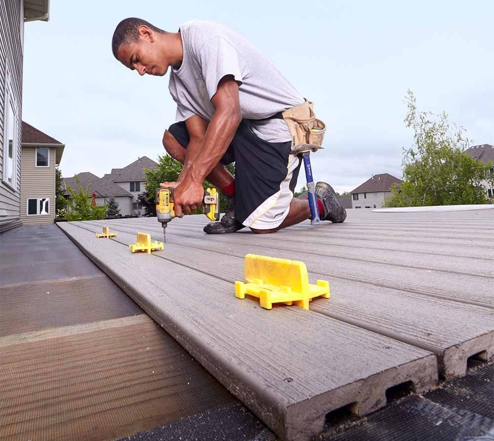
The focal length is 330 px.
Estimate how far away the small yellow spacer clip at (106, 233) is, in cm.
264.5
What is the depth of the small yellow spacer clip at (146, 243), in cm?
164.3
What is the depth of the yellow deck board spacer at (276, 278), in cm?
71.0
